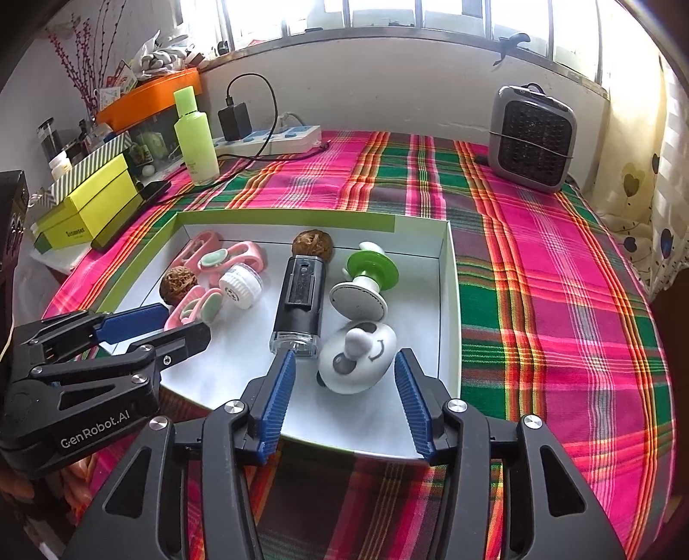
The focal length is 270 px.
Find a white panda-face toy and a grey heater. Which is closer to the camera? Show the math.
White panda-face toy: pixel (357, 354), depth ≈ 12.2 cm
Grey heater: pixel (532, 127), depth ≈ 21.3 cm
Compare the depths: 12.2 < 21.3
Closer to the camera: white panda-face toy
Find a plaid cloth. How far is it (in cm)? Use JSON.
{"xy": [560, 337], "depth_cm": 13.7}
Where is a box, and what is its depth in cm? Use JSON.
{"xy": [367, 422], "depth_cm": 12.2}
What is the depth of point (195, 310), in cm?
15.4
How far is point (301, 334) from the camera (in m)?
0.136
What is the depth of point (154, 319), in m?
0.152
